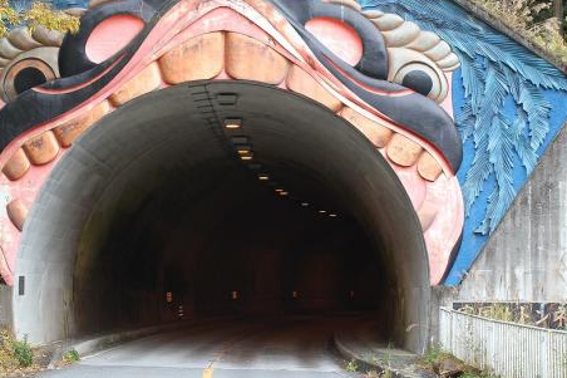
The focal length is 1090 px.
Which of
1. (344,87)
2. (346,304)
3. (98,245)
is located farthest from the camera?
(346,304)

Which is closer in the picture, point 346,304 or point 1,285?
point 1,285

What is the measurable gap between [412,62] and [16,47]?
7.11m

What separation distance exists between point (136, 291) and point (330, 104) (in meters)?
13.3

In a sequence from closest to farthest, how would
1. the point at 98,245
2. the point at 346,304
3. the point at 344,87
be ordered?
the point at 344,87, the point at 98,245, the point at 346,304

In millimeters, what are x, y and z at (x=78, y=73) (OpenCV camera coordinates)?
(-3659, -2059, 19393)

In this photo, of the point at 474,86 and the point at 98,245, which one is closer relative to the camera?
the point at 474,86

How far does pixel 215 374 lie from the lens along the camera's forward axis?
17585mm

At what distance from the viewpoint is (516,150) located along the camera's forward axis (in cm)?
1959

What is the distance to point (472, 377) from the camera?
14958 millimetres

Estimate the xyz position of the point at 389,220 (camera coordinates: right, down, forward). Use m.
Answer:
(2.26, 0.67, 23.31)

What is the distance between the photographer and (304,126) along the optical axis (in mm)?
22101

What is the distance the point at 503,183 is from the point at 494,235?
0.93 metres

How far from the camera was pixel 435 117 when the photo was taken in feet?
63.4

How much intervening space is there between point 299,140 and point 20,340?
8049 mm

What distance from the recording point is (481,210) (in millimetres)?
19467

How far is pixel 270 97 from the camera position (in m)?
20.3

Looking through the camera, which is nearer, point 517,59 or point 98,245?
point 517,59

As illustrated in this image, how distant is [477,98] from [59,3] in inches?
303

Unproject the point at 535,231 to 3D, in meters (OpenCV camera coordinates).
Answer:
(4.53, 0.77, 19.67)

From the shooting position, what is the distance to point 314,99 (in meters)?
19.2

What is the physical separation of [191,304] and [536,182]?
68.6 ft

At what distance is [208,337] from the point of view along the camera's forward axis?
29.5 m
